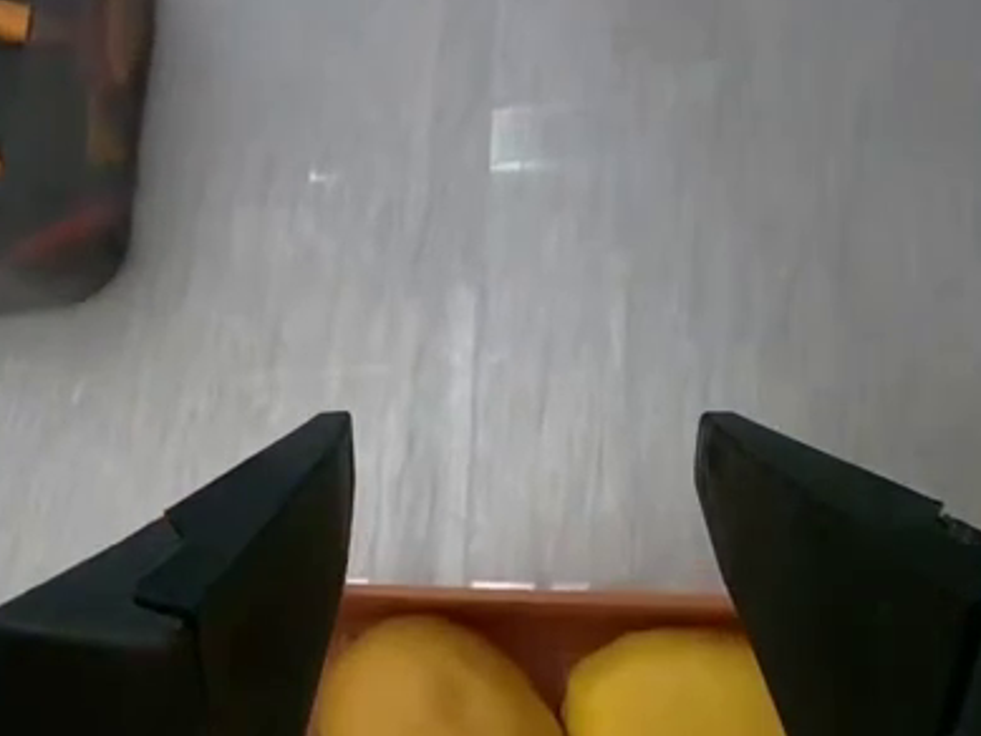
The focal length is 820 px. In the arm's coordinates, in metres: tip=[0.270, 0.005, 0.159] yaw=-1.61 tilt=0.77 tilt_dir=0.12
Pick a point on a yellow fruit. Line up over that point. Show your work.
Yellow fruit: at (429, 701)
Where the gripper would land: (569, 585)
Offset right in the image ≈ -0.034 m
Offset up in the image ≈ -0.032 m
Image right, in the arm's axes = (cos(yaw), sin(yaw)) = (cos(-1.61), sin(-1.61)) = (-0.039, -0.999)
Image up, in the arm's axes = (-sin(yaw), cos(yaw)) = (0.999, -0.039)
Move = offset right * image right + offset up * image up = -0.034 * (-0.039, -0.999) + (-0.032) * (0.999, -0.039) = (-0.031, 0.035) m
Goal = tip + move = (0.270, 0.005) + (-0.031, 0.035) = (0.239, 0.040) m
Distance to move = sqrt((-0.031)^2 + 0.035^2) = 0.047 m
Lined up already (within 0.02 m)? 0.047 >= 0.02, so no
